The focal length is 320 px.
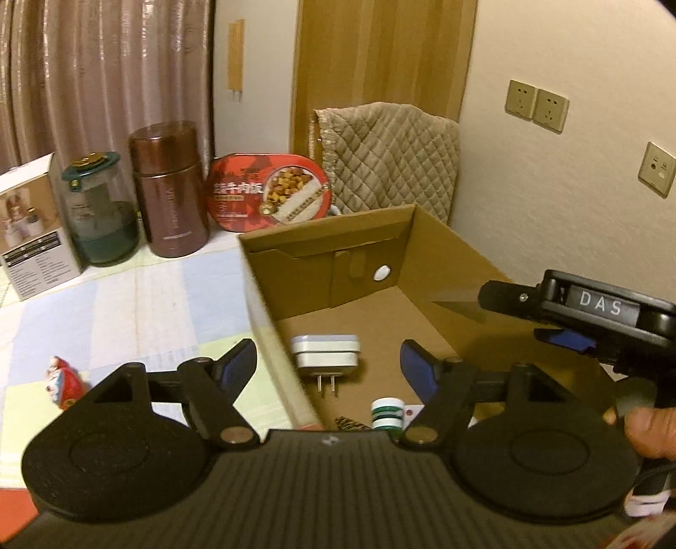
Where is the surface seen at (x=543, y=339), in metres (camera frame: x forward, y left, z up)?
(0.215, -0.178, -0.059)

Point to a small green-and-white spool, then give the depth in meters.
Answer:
(385, 416), 0.254 meters

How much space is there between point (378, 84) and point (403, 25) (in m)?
0.16

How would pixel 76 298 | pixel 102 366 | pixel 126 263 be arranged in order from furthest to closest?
pixel 126 263, pixel 76 298, pixel 102 366

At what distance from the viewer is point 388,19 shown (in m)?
0.51

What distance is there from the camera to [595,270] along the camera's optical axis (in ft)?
1.81

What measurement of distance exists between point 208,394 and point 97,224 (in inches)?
17.53

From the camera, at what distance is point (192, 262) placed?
44.9 cm

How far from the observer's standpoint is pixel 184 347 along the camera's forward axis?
0.33 metres

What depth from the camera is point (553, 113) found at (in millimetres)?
534

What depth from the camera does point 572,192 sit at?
56.1 centimetres

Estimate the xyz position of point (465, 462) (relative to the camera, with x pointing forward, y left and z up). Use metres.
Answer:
(0.049, -0.027, -0.038)

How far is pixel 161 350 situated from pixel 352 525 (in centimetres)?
35.0

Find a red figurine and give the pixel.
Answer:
(64, 382)

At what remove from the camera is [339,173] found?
608 mm

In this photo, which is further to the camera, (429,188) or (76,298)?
(429,188)

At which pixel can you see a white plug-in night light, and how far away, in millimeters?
(325, 353), 277 millimeters

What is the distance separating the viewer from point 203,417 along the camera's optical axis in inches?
2.58

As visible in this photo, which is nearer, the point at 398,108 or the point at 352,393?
the point at 352,393
